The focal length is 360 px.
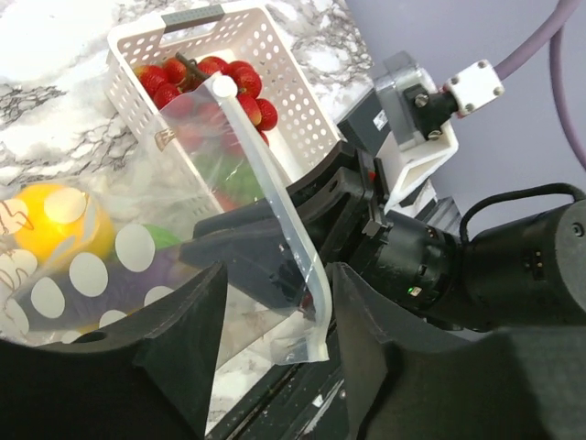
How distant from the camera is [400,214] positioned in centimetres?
22.7

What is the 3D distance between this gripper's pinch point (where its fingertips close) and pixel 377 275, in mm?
85

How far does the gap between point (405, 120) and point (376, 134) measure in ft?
1.55

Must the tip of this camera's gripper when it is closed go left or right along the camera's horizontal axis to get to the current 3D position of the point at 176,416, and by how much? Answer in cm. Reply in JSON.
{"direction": "left", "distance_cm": 2.1}

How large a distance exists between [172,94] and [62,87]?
10.8 centimetres

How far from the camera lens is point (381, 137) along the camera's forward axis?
63.2 centimetres

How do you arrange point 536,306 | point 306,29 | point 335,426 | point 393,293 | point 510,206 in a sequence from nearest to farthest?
1. point 536,306
2. point 393,293
3. point 335,426
4. point 306,29
5. point 510,206

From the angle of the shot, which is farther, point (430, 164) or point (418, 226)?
point (418, 226)

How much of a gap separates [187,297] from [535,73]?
2.275ft

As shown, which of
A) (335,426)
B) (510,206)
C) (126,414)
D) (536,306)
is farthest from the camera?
(510,206)

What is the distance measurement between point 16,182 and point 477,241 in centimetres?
37.5

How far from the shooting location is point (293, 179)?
51.5cm

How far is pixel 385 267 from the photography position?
0.689ft

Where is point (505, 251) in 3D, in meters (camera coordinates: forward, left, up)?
(0.175, -0.103, -0.013)

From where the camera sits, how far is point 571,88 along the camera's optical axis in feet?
1.83

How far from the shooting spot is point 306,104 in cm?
46.9

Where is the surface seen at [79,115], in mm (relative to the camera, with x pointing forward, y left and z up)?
(361, 220, 110)

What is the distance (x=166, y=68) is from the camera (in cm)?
39.6

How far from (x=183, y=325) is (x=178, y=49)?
40.2 centimetres

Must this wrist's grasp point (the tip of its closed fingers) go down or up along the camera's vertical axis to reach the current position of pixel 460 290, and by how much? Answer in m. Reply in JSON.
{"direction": "down", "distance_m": 0.021}

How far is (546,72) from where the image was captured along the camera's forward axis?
0.57 m

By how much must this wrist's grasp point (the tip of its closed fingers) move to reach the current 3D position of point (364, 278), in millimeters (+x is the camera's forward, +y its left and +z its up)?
(66, -48, -13)

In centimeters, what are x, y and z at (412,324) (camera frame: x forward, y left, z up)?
(8.3, -2.7, -2.3)

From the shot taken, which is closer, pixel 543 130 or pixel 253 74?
pixel 253 74

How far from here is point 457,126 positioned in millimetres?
699

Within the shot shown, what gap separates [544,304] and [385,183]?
0.09 m
